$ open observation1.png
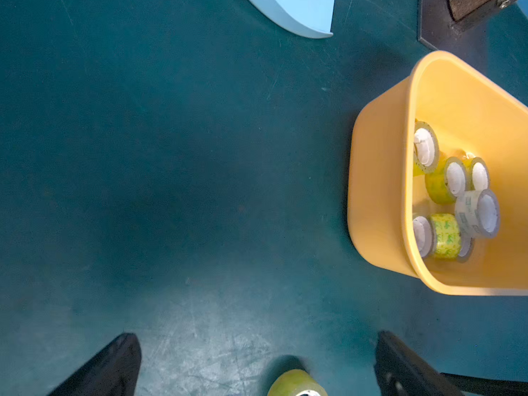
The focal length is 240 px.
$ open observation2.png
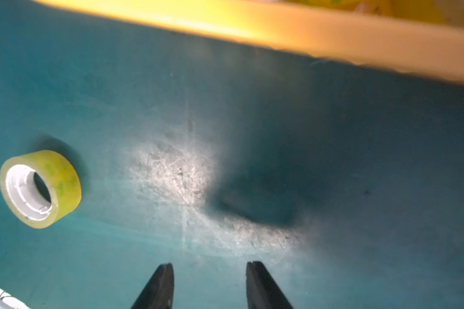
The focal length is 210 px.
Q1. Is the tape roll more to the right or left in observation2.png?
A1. left

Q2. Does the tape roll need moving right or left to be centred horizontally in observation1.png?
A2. left

